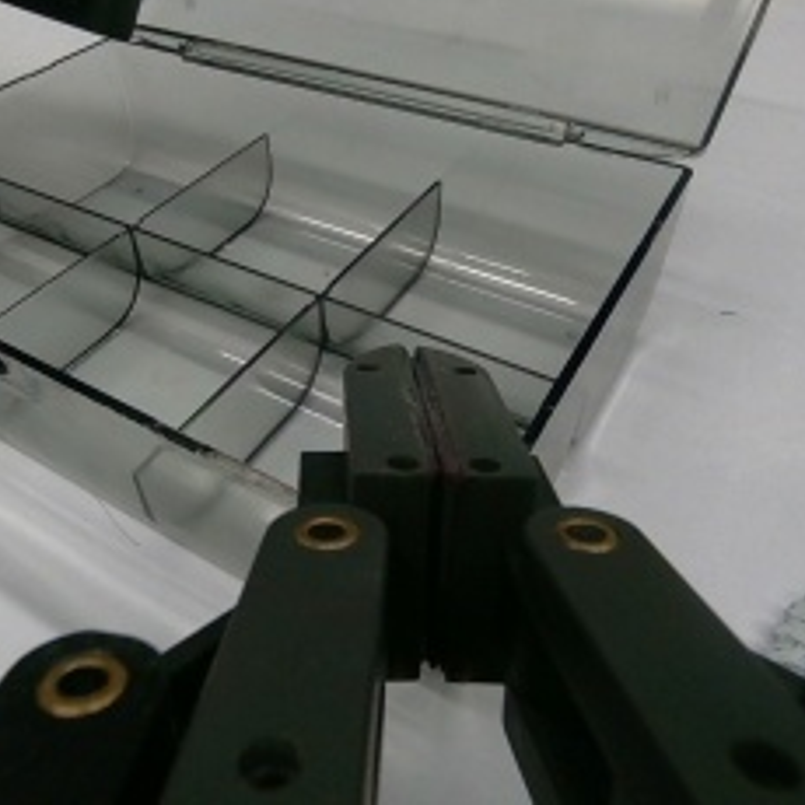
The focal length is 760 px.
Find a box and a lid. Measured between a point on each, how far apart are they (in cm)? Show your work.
Box: pixel (316, 180), depth ≈ 23.3 cm
Lid: pixel (586, 54), depth ≈ 18.0 cm
Gap in the image plane ≈ 6.8 cm
Depth gap = 23.3 - 18.0 = 5.3 cm
Straight-line distance = sqrt(gap in the image plane^2 + depth gap^2) = sqrt(6.8^2 + 5.3^2) = 8.6 cm
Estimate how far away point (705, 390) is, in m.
0.181
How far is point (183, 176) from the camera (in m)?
0.260
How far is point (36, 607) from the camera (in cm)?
14.5
